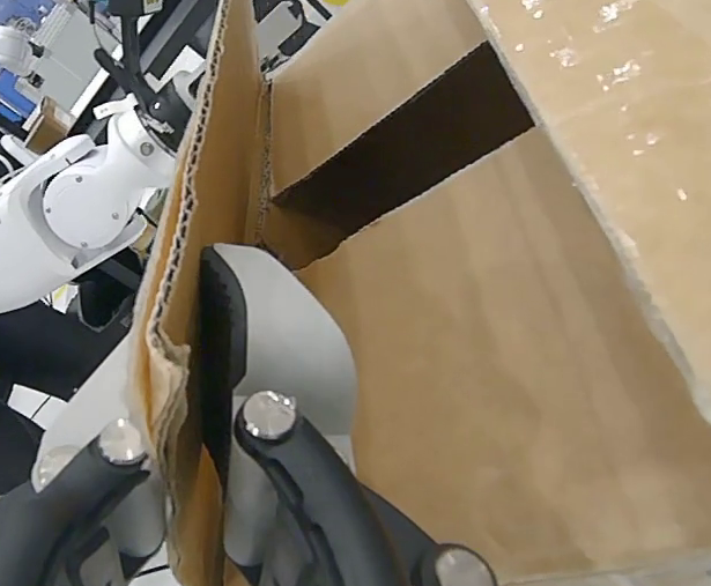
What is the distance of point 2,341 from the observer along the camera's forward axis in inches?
32.42

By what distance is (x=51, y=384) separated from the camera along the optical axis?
2.959 ft

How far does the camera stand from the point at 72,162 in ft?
1.43

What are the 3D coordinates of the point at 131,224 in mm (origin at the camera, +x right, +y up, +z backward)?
(-199, 52, -466)

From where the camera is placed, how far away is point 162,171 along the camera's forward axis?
17.30 inches

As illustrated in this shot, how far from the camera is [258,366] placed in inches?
3.79

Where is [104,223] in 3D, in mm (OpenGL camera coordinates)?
(-215, 52, -447)

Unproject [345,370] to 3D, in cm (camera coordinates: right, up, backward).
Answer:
(-0.3, -1.5, -10.2)

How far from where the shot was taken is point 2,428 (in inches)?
31.59

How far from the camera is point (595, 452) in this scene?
126mm

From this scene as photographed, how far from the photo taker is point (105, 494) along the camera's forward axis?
0.239 ft

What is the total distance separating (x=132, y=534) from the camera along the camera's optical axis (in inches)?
3.15
